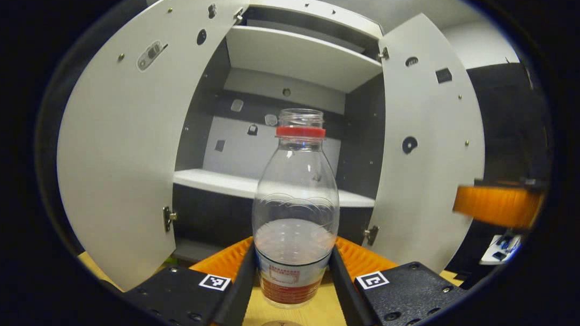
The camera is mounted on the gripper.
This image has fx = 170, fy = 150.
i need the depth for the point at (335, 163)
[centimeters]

63.0 cm

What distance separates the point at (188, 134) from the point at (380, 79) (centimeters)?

56.2 cm

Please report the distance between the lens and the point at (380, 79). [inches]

16.2 in

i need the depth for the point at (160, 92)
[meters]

0.166 m

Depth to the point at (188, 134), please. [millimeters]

344 mm

